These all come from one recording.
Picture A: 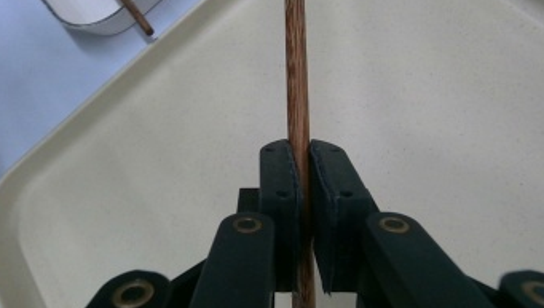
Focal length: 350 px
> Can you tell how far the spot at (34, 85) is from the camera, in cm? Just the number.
20.1
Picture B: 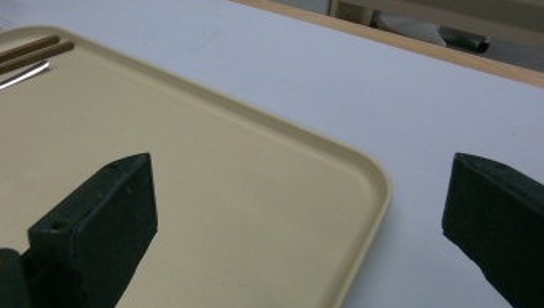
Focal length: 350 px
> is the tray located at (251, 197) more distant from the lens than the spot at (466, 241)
Yes.
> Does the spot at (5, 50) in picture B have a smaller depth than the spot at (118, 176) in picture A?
No.
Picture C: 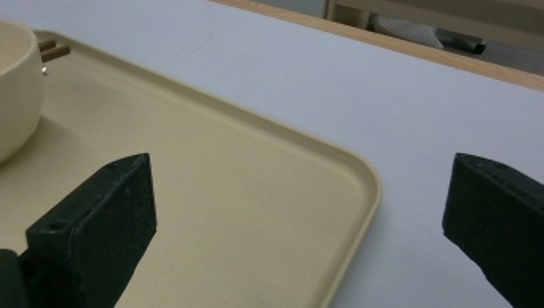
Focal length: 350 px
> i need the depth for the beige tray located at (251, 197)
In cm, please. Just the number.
20.7
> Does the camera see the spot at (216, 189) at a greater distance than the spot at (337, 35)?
No.
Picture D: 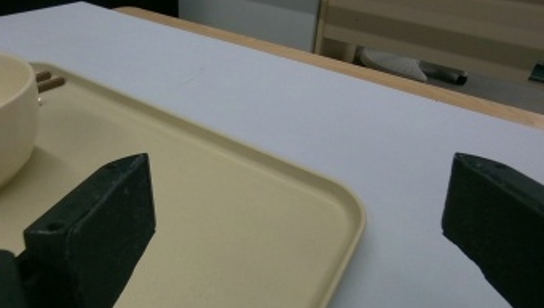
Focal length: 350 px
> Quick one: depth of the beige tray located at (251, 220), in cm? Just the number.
21.6
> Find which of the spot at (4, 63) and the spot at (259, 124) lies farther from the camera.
spot at (259, 124)
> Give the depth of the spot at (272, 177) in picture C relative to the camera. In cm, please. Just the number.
22.0
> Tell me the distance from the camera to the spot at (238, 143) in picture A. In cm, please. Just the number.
16.1
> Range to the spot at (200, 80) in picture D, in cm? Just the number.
37.8
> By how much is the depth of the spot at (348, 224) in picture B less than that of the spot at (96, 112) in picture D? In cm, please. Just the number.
11.3
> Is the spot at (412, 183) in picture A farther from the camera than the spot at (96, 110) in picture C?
No.
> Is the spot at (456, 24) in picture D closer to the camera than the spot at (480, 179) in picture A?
No.
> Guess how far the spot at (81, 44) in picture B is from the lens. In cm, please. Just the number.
32.6
